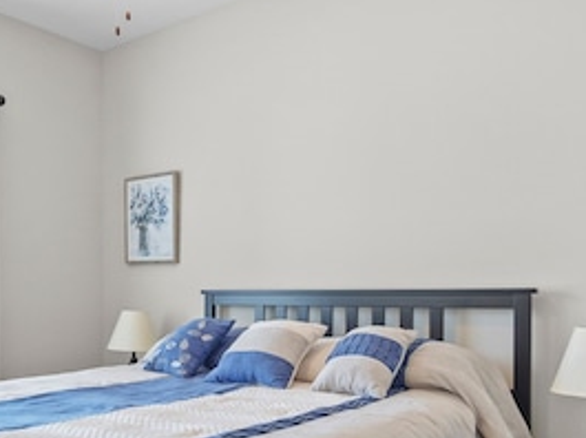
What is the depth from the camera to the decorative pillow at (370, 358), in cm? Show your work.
Edge pixels: (312, 389), (414, 332)
Real size across the view ~ 44.6 cm
Size in pixels = sqrt((414 - 312)**2 + (389 - 332)**2) = 117 px
Focal length ~ 640 px
Depth = focal length * real size / size in pixels = 640 * 44.6 / 117 = 244.0 cm
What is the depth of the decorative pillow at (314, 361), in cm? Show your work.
Edge pixels: (329, 336), (301, 383)
Real size across the view ~ 23.6 cm
Size in pixels = sqrt((329 - 301)**2 + (383 - 336)**2) = 55 px
Depth = focal length * real size / size in pixels = 640 * 23.6 / 55 = 274.6 cm
